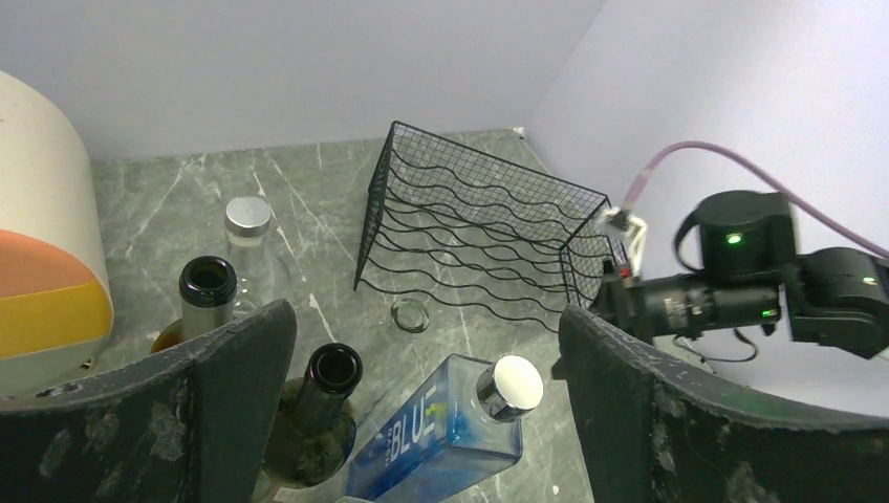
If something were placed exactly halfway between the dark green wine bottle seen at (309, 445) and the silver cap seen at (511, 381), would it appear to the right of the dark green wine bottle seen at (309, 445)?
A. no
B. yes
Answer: B
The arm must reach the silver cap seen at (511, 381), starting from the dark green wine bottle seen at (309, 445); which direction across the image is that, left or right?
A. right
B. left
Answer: A
